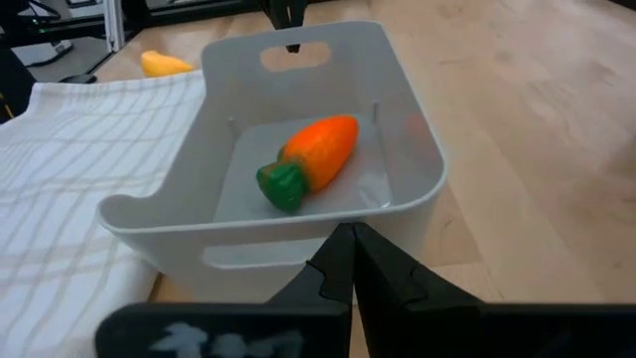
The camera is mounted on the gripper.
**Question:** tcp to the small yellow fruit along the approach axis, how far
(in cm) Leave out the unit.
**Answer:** 30.1

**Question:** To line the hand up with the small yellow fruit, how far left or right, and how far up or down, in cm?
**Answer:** 19.8 to the left and 5.0 up

